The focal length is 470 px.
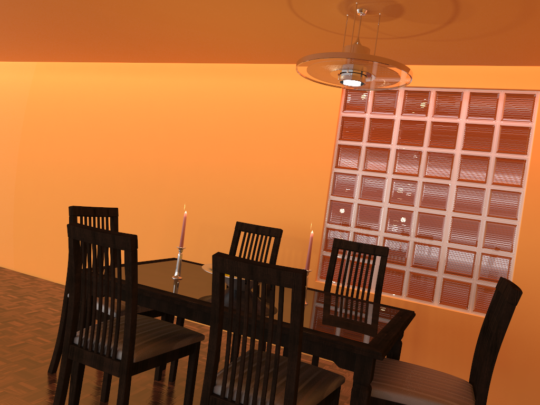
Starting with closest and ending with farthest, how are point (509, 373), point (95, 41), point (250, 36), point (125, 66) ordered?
point (250, 36), point (509, 373), point (95, 41), point (125, 66)

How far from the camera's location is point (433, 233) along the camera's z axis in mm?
2684

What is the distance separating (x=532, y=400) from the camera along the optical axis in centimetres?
243

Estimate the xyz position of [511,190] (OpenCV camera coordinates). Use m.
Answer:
(1.30, -0.06, 2.52)

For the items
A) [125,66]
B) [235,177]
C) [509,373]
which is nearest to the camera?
[509,373]

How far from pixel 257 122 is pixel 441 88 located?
118cm

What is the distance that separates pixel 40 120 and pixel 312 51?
9.13 ft

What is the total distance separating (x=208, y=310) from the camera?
5.23 feet

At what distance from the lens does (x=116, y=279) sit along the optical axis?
181 centimetres

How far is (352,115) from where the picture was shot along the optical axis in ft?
9.50

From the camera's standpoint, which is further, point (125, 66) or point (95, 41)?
point (125, 66)

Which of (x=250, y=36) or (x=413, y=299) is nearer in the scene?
(x=250, y=36)

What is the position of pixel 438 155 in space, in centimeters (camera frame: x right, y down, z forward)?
(97, -27, 269)

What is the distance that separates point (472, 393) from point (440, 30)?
1.35m

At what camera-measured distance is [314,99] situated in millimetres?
2995

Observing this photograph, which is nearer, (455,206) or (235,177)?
(455,206)

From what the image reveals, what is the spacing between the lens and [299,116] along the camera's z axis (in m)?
3.03

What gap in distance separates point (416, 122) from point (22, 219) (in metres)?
3.36

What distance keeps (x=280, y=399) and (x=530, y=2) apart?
1470mm

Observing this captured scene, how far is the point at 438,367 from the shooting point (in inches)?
103

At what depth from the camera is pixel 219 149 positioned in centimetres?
328

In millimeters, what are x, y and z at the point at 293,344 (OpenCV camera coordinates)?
(63, 382, 1261)

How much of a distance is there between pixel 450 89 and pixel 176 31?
60.7 inches
